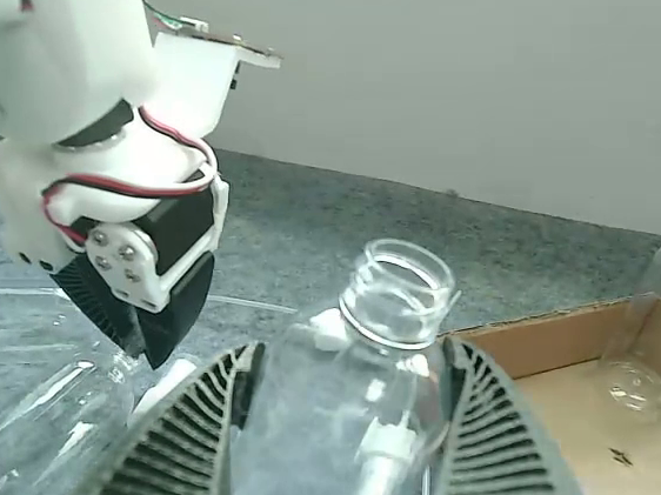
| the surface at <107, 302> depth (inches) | 7.8 |
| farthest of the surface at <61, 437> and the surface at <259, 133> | surface at <259, 133> |
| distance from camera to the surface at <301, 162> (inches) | 19.5 |
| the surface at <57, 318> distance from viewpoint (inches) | 12.0 |
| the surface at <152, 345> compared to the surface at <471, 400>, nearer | surface at <471, 400> |
